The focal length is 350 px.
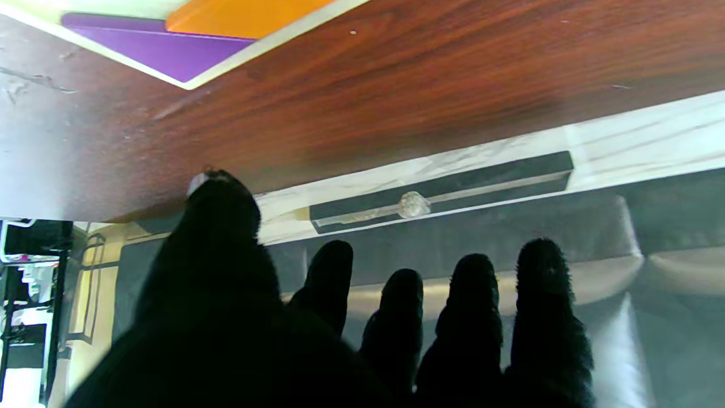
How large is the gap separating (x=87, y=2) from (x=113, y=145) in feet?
0.768

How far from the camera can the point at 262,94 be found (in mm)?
281

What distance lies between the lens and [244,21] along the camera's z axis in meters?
0.186

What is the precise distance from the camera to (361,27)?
0.214 metres

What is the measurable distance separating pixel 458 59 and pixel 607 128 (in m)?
0.262

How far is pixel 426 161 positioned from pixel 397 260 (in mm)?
145

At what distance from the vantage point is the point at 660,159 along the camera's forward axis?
38.7 cm

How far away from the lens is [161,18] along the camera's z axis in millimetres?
183

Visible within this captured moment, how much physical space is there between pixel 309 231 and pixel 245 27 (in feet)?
1.347

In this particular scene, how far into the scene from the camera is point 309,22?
7.75 inches

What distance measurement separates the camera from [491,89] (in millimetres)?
301

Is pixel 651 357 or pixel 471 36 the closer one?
pixel 471 36

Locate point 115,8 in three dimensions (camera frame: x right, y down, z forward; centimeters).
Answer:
(-12.3, -9.7, 17.3)

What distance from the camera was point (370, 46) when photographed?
0.763ft

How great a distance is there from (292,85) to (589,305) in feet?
1.267

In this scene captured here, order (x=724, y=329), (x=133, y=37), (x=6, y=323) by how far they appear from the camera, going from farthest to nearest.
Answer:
(x=6, y=323) → (x=724, y=329) → (x=133, y=37)

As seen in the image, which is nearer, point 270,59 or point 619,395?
point 270,59

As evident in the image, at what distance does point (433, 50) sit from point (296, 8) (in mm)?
104

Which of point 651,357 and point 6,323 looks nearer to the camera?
point 651,357

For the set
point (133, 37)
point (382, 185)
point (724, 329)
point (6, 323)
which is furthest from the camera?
point (6, 323)

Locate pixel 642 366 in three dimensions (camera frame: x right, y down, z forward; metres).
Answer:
(0.289, 0.168, 0.362)

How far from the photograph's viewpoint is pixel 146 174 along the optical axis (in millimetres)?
450

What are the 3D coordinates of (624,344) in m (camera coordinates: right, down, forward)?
(0.277, 0.149, 0.372)
